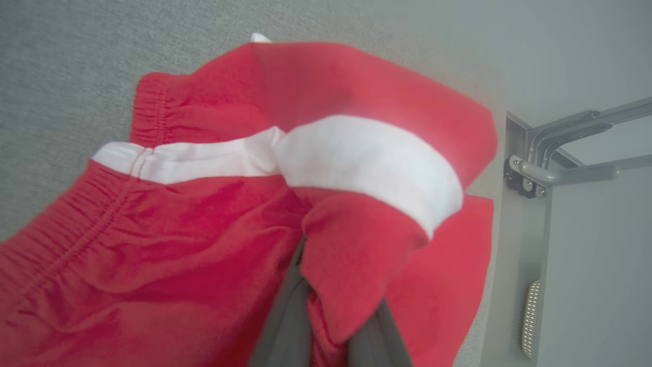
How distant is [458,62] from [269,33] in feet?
0.669

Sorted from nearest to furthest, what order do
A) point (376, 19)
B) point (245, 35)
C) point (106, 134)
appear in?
point (106, 134)
point (245, 35)
point (376, 19)

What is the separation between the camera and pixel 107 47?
12.7 centimetres

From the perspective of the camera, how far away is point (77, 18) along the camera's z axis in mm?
123

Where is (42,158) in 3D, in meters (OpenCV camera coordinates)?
(-0.132, -0.011, 0.111)

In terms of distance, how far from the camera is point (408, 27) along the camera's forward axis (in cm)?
23.4

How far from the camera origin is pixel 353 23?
0.665ft

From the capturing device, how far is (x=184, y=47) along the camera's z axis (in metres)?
0.142

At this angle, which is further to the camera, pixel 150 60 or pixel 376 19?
pixel 376 19

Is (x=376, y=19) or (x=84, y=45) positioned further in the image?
(x=376, y=19)

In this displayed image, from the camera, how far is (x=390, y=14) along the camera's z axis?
0.227 meters

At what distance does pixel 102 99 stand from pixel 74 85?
14 mm

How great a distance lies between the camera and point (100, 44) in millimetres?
125

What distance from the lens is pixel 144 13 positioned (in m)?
0.137

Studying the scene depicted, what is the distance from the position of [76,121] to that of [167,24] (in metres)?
0.072

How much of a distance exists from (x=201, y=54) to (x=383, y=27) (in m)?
0.157

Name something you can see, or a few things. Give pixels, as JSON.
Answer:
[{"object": "garment", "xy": [213, 213]}, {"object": "frame bracket", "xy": [534, 173]}]

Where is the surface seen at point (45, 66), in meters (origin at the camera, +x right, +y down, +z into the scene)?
(-0.136, -0.056, 0.114)
